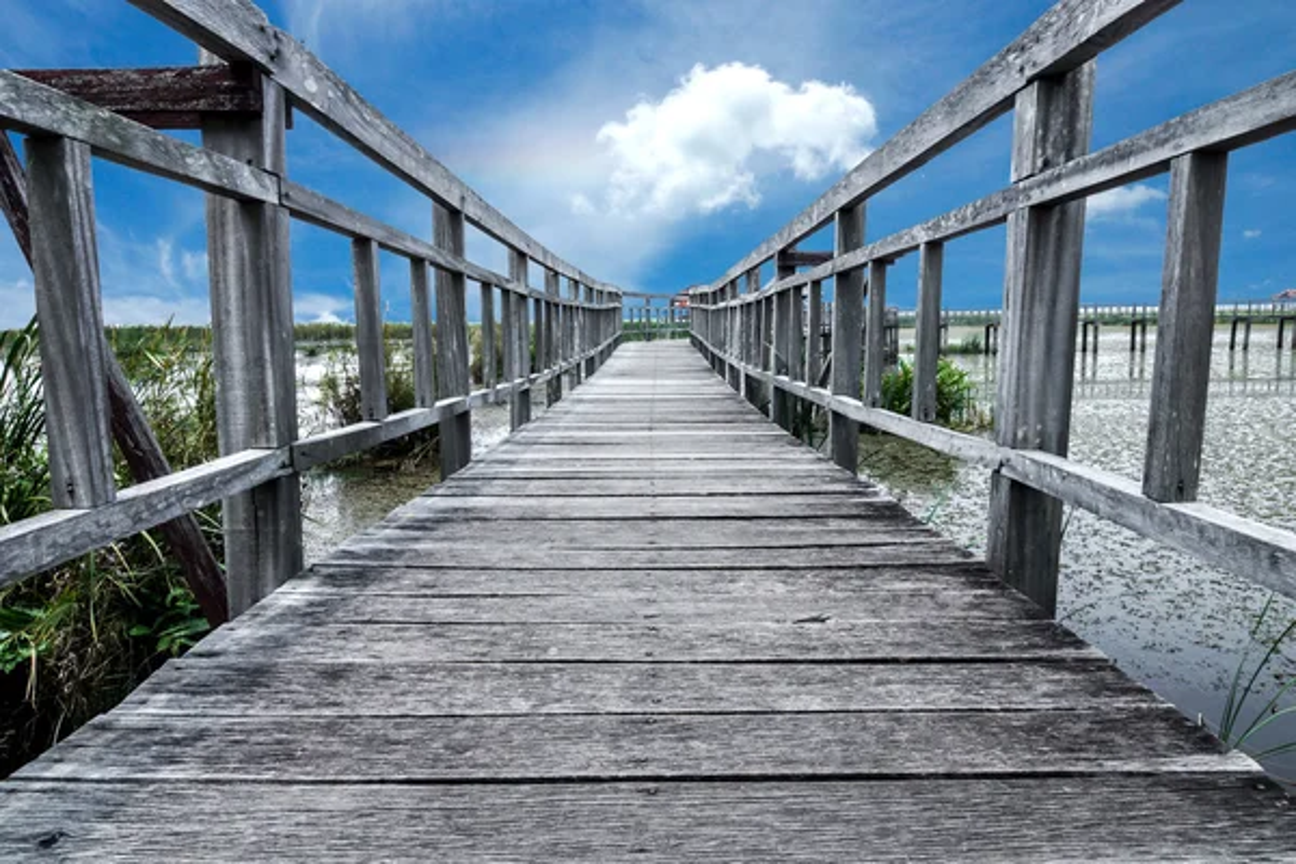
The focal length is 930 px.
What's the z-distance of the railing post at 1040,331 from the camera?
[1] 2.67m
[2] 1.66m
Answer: 2
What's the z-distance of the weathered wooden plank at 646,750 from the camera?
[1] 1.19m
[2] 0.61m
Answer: 1
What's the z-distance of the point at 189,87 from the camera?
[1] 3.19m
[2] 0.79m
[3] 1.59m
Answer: 3
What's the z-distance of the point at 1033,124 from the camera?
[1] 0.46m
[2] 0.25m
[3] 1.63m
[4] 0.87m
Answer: 3
